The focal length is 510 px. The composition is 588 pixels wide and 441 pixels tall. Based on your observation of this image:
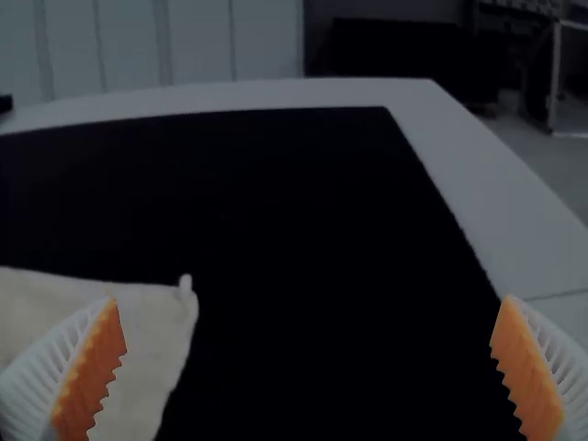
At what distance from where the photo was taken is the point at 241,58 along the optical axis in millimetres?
3393

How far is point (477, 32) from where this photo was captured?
342.4 centimetres

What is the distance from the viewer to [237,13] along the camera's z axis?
3.20m

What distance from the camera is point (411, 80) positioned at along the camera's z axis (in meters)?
1.13

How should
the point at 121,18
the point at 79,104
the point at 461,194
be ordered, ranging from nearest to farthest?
the point at 461,194
the point at 79,104
the point at 121,18

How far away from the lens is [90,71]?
3308mm

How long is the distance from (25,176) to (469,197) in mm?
624

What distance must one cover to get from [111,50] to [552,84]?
3.08 metres

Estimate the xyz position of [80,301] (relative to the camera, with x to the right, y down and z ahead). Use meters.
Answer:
(-0.192, 0.062, 0.401)

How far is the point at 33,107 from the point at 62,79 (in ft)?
8.68

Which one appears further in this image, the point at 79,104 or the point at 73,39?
the point at 73,39

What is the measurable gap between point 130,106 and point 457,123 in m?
0.65

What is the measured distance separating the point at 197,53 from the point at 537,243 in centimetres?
324.9

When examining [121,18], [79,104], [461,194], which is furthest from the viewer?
[121,18]

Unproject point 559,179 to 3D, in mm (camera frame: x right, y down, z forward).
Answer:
(1398, -273, 2409)

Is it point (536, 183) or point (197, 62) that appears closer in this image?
point (536, 183)

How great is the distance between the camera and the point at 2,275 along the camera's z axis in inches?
16.55

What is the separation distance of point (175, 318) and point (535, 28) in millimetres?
4101

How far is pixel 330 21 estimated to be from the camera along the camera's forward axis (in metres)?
3.69

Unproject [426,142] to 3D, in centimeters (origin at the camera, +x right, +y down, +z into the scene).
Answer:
(19.7, -13.7, 76.8)

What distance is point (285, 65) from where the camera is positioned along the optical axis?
3.45m

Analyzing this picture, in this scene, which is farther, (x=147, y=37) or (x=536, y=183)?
(x=147, y=37)

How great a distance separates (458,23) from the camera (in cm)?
375.5
